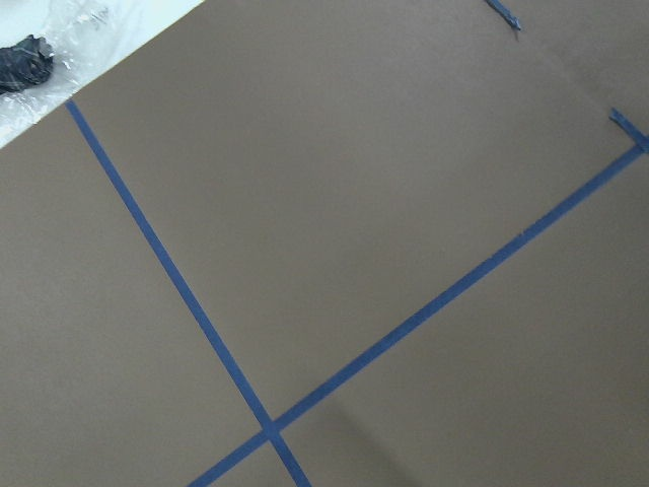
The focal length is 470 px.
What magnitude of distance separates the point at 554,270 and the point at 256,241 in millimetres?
257

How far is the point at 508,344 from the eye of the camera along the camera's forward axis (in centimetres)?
38.0

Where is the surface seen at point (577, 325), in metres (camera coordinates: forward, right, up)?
(0.376, 0.201, -0.063)

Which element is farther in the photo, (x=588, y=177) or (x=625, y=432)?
(x=588, y=177)

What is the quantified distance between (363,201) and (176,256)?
181mm

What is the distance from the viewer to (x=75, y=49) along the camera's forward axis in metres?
0.62

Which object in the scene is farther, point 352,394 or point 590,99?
point 590,99

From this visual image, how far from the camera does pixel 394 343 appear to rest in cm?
39.3

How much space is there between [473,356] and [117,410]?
308mm

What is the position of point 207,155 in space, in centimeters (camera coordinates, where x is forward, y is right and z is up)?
(46.3, -11.5, 8.9)

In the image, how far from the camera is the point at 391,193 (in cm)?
42.6

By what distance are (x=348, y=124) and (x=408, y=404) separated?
257 millimetres

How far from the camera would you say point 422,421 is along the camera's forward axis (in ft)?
1.23

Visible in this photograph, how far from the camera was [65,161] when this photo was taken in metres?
0.48

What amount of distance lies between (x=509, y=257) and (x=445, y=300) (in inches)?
2.57

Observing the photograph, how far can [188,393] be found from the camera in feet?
1.34

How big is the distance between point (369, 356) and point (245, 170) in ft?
0.68

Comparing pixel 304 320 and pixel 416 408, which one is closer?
pixel 416 408

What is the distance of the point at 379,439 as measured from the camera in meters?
0.38

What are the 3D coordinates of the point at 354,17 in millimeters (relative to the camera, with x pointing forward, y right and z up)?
(477, 30, 231)

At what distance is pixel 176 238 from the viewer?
17.56 inches
